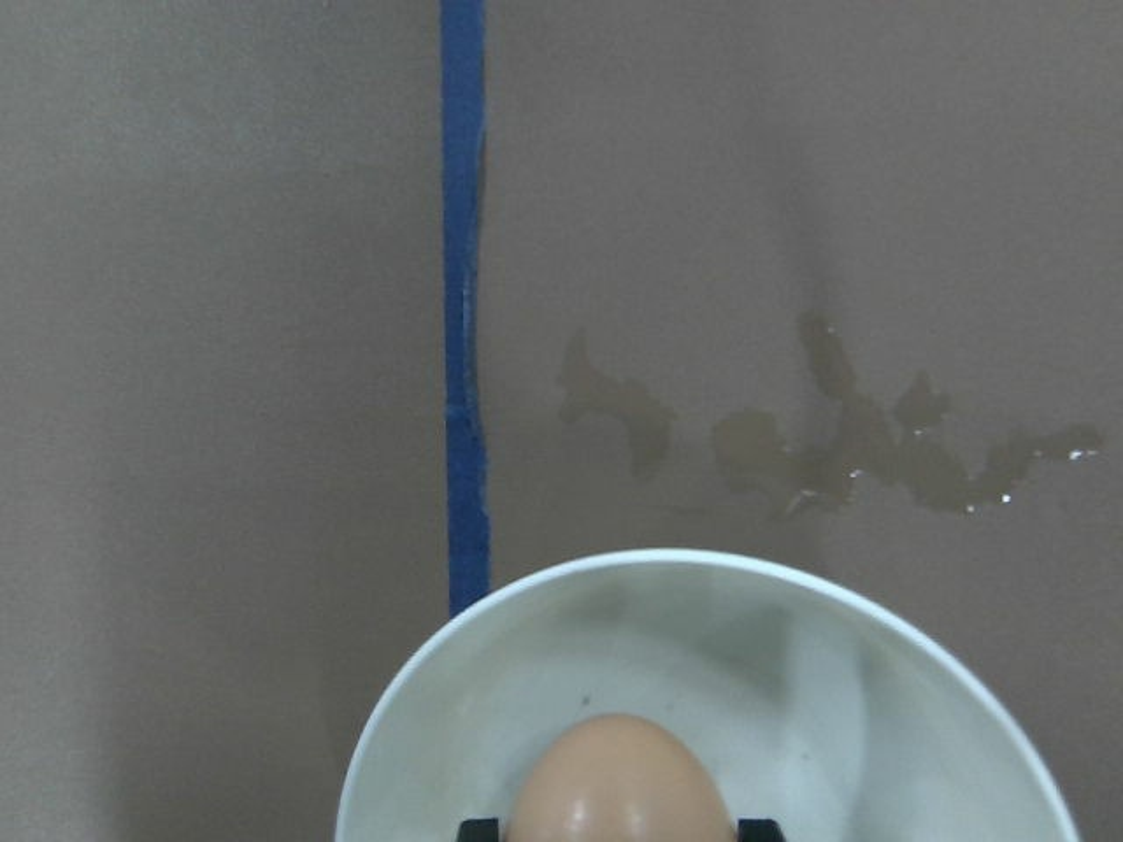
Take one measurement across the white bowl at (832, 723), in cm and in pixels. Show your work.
True size ~ 10.6 cm
Opposite edges: (383, 695), (990, 695)
Size in pixels = 990 - 383 = 607 px
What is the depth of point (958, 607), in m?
0.16
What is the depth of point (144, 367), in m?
0.20
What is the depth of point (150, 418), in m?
0.20
